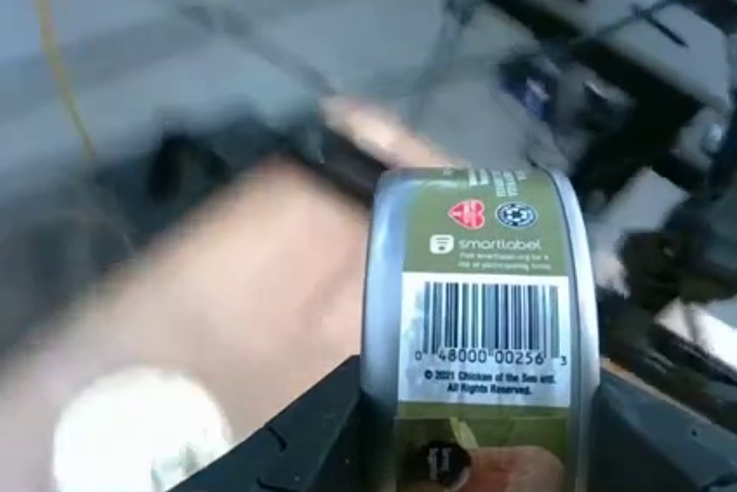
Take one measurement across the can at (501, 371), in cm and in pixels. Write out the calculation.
Physical size ≈ 3.6 cm
Opposite edges: (362, 371), (598, 371)
Size in the image = 598 - 362 = 236 px
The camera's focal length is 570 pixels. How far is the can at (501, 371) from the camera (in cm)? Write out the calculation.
Depth = focal length × physical size / size in the image = 570 × 3.6 / 236 = 8.7 cm
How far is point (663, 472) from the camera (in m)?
0.064
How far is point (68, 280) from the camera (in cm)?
36.0
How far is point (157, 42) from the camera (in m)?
2.049
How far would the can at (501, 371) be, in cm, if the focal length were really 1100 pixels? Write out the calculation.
Depth = focal length × physical size / size in the image = 1100 × 3.6 / 236 = 16.8 cm
